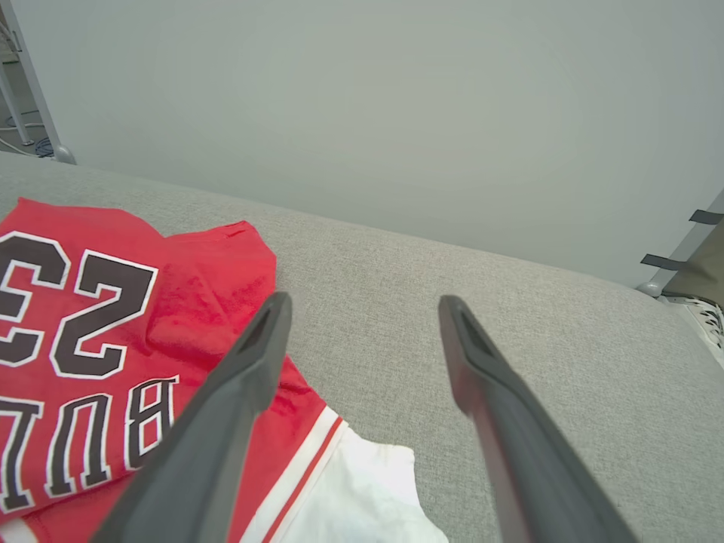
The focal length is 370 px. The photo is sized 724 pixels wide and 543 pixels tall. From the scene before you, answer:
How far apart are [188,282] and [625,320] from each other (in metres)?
0.408

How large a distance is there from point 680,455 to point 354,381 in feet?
0.798

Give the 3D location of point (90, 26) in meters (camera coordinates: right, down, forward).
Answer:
(-0.445, -0.402, 0.570)

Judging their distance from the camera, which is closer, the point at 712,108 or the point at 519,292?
the point at 519,292

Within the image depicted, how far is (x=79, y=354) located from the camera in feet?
0.719

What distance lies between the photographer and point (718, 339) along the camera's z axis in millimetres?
617

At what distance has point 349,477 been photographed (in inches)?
8.11

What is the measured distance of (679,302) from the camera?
690 mm

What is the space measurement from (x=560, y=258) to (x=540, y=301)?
33.7 cm

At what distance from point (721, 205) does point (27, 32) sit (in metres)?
1.170

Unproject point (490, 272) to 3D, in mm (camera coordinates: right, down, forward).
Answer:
(138, 2, 403)

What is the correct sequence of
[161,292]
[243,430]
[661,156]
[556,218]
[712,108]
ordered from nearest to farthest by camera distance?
1. [243,430]
2. [161,292]
3. [712,108]
4. [661,156]
5. [556,218]

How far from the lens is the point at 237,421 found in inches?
2.69

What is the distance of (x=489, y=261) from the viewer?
423mm

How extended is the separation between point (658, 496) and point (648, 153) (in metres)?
0.478

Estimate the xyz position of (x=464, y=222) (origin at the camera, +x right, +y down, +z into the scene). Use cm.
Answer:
(17.8, -8.6, 65.3)

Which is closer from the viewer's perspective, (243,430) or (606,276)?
(243,430)

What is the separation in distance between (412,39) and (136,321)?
486 millimetres

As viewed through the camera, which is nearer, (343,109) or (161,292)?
(161,292)

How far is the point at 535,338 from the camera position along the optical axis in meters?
0.327

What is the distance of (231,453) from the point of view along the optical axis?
0.064 metres

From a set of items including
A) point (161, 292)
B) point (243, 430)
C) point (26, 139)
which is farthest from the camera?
point (26, 139)

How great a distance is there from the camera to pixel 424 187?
2.061ft
